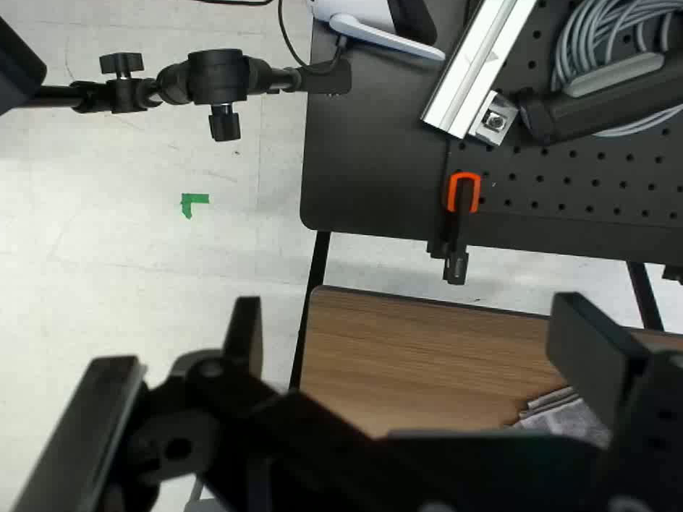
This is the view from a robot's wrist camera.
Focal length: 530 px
camera depth of the spot at (600, 434) (mm): 675
camera range to the spot at (566, 376) (mm): 156
larger camera distance the spot at (640, 283) or the spot at (40, 294): spot at (40, 294)
